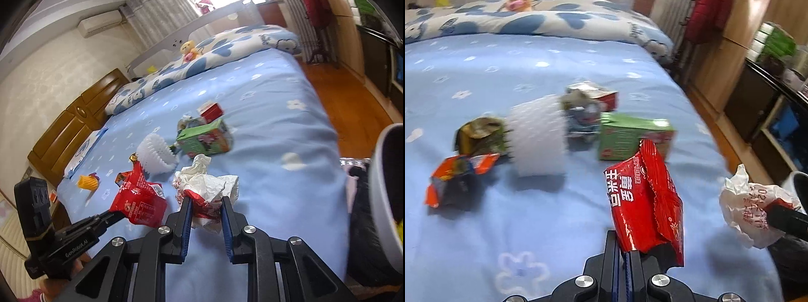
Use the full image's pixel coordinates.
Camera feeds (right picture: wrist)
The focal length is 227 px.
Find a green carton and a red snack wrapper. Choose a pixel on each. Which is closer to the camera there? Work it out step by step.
Green carton: at (632, 141), depth ≈ 24.9 cm
Red snack wrapper: at (643, 199), depth ≈ 11.8 cm
Compare the depths: 11.8 < 24.9
Answer: red snack wrapper
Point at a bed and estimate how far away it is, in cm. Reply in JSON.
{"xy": [434, 240], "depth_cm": 15.3}
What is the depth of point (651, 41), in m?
0.860
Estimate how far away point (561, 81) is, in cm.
45.3
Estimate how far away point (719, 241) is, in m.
0.220
